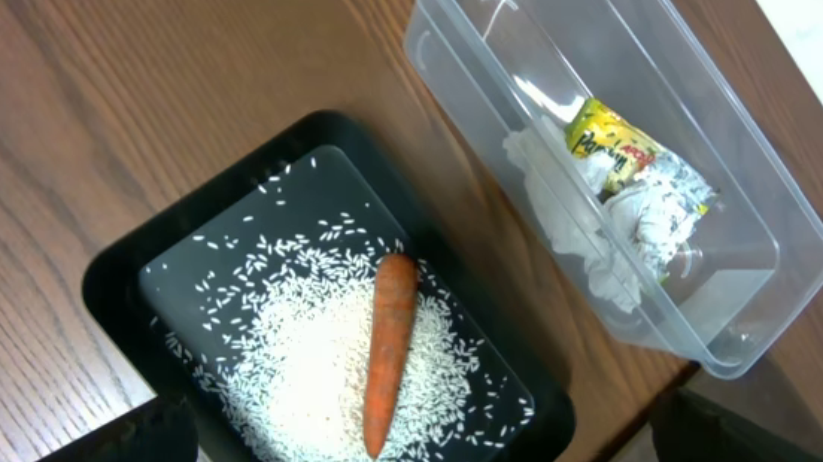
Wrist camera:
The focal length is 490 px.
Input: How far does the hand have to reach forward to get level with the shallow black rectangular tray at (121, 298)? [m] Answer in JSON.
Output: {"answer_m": 0.176}
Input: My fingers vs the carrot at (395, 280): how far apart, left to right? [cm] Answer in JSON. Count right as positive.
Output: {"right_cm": -1.5}
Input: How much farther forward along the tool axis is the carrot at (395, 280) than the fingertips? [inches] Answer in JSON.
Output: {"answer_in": 7.8}
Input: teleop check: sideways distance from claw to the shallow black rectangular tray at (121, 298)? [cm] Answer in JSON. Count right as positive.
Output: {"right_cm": -18.0}
